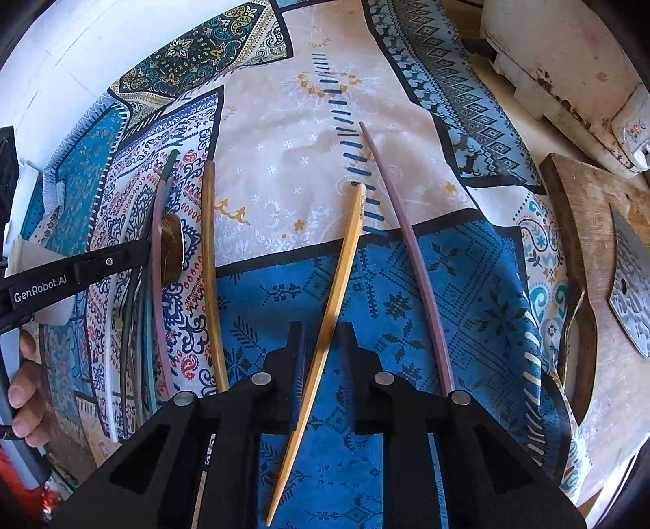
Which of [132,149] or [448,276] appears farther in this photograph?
[132,149]

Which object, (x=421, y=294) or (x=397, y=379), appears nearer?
(x=397, y=379)

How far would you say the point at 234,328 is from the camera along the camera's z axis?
13.8cm

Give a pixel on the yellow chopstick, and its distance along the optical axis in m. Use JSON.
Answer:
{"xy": [329, 309], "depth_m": 0.127}

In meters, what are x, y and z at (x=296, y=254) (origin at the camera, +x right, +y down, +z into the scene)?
(-0.012, -0.008, 0.140)

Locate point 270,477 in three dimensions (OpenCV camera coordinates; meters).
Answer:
(-0.029, 0.128, 0.113)

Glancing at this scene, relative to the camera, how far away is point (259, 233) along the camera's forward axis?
0.480 feet

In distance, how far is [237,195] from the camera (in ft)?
0.506

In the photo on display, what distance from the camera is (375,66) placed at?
0.168 meters

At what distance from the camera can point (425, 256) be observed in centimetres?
12.6

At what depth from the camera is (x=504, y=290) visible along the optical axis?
0.328 ft

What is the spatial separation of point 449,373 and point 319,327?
73 millimetres

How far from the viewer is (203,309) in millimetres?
143

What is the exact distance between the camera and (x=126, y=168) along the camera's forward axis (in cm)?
19.7

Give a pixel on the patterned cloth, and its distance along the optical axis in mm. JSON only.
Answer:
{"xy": [284, 121], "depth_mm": 163}

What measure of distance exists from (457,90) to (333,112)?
0.114 metres

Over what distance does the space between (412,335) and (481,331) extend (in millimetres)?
40

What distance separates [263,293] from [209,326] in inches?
1.47
